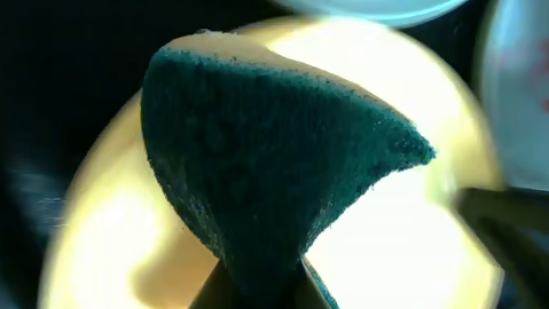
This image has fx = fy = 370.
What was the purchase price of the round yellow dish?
The photo cannot show its price.
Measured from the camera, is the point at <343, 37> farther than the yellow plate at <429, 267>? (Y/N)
N.
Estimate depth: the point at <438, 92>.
I'd say 14.8 centimetres.
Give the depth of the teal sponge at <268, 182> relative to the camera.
About 6.9 centimetres.
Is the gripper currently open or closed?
The gripper is closed on an object.
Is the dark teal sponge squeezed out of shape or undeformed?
The sponge is squeezed out of shape, narrowing towards its lower end.
